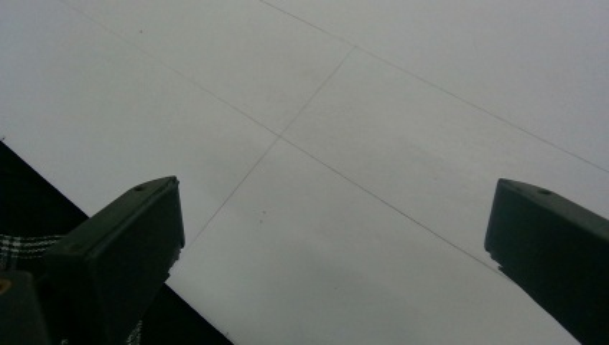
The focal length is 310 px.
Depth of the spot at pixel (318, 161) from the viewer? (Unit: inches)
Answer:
7.8 inches
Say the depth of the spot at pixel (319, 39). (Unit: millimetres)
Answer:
237 millimetres
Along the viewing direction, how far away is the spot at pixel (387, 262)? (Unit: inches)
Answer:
6.9 inches
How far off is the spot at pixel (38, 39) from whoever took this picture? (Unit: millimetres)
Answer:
245 millimetres
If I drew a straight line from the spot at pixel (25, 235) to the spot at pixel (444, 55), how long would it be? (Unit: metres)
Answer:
0.306 metres
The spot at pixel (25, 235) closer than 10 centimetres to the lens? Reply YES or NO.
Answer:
NO
